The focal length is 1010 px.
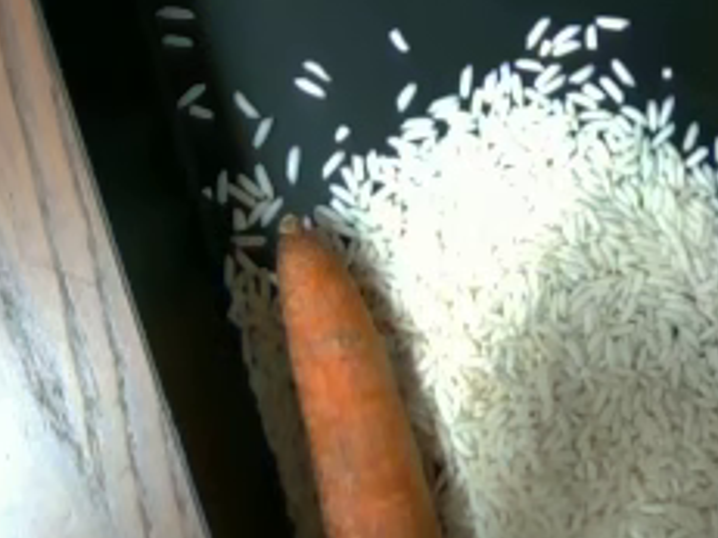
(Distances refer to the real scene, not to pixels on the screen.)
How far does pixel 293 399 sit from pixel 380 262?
0.108 ft

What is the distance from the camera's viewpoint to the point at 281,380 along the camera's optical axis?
0.209m

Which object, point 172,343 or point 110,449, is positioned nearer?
point 172,343

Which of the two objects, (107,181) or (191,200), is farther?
(191,200)

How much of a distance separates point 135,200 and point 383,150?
5.0 centimetres

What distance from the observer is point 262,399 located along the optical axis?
0.211 metres

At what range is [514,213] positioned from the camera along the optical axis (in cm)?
20.7

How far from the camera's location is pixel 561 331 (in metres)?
0.206

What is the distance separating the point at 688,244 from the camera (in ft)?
0.675

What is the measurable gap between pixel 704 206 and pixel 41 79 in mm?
135

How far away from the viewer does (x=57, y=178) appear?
0.211m

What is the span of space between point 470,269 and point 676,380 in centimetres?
4.9

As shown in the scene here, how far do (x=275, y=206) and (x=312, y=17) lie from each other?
0.127 ft

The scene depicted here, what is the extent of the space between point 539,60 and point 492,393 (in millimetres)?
69

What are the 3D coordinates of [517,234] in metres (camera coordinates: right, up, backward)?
(0.033, 0.007, -0.207)

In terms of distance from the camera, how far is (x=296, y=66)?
210 mm

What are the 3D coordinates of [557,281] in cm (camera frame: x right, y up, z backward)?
(4.2, -0.3, -20.7)

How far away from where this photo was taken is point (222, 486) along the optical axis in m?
0.190

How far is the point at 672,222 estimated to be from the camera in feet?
0.676

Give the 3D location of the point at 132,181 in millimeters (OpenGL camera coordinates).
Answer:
(-40, 15, -191)
